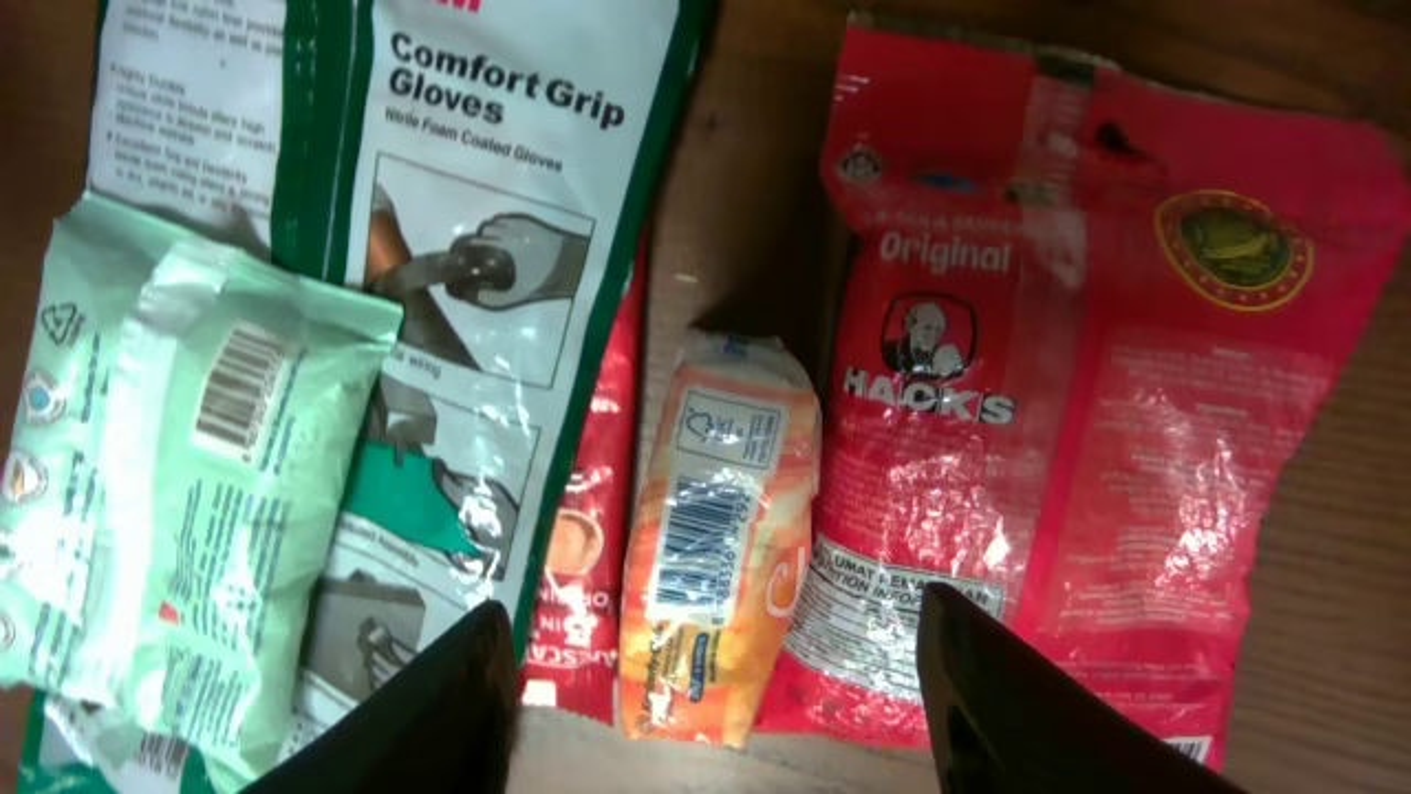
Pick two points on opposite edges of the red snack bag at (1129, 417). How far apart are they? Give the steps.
Real size ≈ 8.7 cm
Opposite edges: (833, 381), (1299, 438)
Size in pixels = √((1299 - 833)² + (438 - 381)²) = 469 px
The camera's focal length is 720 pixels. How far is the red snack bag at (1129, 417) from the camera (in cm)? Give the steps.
Depth = focal length · real size / size in pixels = 720 · 8.7 / 469 = 13.4 cm
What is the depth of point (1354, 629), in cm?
17.1
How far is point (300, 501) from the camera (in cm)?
15.9
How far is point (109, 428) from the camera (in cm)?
15.6
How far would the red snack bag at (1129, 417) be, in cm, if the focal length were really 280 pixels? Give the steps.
Depth = focal length · real size / size in pixels = 280 · 8.7 / 469 = 5.2 cm
